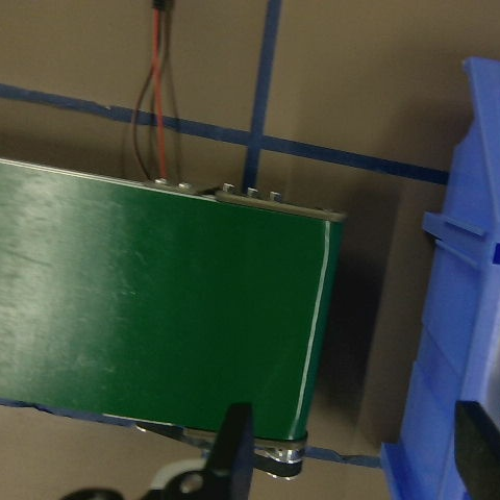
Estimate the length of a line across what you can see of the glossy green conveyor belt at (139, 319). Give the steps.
True size ≈ 14.5 cm
Opposite edges: (123, 416), (162, 191)
Size in pixels = √((162 − 123)² + (416 − 191)²) = 228 px
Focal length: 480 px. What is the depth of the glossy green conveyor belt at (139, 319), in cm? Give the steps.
Depth = focal length × true size / size in pixels = 480 × 14.5 / 228 = 30.5 cm
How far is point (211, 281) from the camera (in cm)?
29.5
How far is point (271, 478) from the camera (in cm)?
39.5
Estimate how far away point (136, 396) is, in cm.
30.4
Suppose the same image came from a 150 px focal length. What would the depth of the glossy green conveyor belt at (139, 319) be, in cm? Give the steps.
Depth = focal length × true size / size in pixels = 150 × 14.5 / 228 = 9.5 cm
